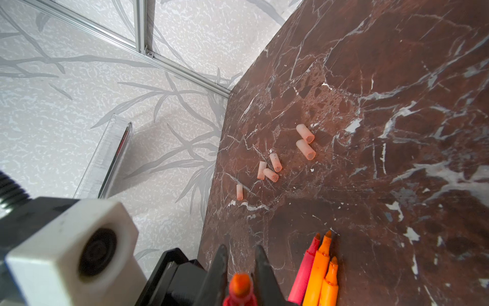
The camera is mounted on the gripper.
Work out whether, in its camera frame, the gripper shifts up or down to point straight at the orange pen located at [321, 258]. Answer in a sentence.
Judging by the wrist camera, the tool tip reaches alignment with the orange pen located at [321, 258] by moving down.

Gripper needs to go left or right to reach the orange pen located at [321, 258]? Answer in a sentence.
In this image, the orange pen located at [321, 258] sits on the gripper's right.

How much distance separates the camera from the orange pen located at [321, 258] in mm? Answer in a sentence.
Relative to the camera, the orange pen located at [321, 258] sits at a depth of 203 mm.

